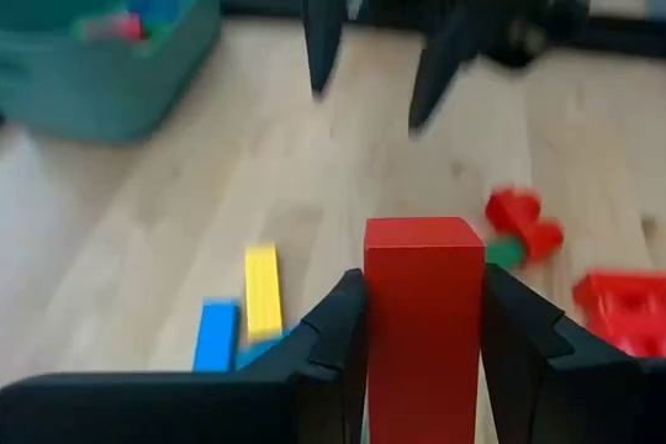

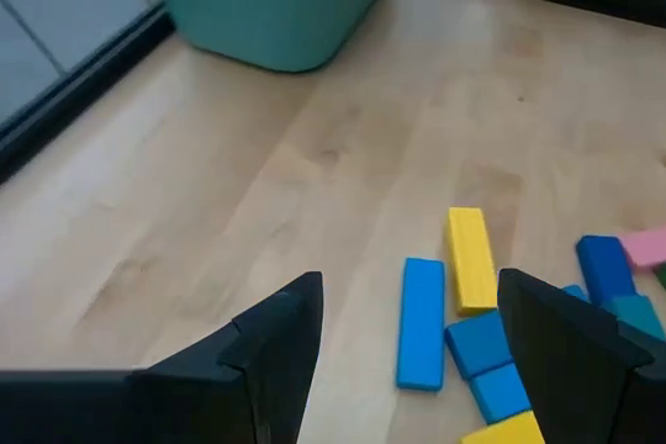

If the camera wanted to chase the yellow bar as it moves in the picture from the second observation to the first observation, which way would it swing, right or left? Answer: left
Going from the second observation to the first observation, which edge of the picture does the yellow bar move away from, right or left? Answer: right
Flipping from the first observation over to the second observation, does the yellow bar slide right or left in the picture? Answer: right
